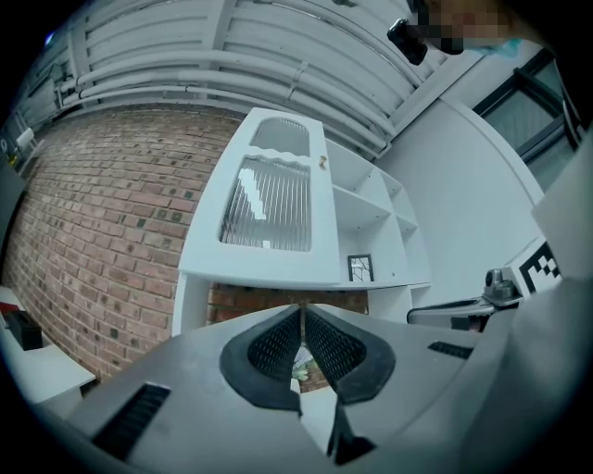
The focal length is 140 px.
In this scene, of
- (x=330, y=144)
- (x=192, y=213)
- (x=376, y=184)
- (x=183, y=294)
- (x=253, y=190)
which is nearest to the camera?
(x=183, y=294)

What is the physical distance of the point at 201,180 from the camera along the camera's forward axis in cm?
57.1

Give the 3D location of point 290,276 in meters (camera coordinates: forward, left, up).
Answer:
(0.237, 0.013, -0.070)

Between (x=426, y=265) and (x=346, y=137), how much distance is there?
122.0 centimetres

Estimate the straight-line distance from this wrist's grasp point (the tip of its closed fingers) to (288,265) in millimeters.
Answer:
136

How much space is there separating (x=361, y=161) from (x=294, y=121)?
1.400 feet

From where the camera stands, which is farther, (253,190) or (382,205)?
(382,205)

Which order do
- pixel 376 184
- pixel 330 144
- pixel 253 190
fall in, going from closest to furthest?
pixel 253 190 < pixel 330 144 < pixel 376 184

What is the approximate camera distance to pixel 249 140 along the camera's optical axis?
0.337 metres

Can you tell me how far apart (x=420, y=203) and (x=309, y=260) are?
4.095 feet

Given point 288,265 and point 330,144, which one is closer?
point 288,265

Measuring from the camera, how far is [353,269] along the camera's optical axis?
2.070ft

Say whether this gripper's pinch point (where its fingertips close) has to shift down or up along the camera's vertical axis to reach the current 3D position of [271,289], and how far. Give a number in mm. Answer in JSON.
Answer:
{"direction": "down", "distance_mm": 158}

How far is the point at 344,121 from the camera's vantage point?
0.934 meters

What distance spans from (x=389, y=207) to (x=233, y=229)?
660mm

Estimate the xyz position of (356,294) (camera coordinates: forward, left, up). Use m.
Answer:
(0.687, -0.311, -0.315)

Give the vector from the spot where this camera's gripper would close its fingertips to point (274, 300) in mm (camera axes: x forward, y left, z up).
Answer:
(412, 101, -201)

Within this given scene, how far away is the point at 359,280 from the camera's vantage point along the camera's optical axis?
0.604 m

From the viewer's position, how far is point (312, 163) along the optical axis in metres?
0.362

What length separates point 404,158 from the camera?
1086 mm

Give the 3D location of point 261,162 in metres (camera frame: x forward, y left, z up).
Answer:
(0.331, 0.094, 0.192)

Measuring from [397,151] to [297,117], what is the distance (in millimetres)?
1345

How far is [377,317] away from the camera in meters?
0.531

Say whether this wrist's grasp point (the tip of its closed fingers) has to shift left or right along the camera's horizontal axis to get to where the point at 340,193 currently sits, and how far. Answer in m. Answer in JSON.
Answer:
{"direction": "right", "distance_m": 0.142}

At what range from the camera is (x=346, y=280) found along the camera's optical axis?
0.620 metres

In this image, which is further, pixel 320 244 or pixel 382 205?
pixel 382 205

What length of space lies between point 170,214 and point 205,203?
16.51 inches
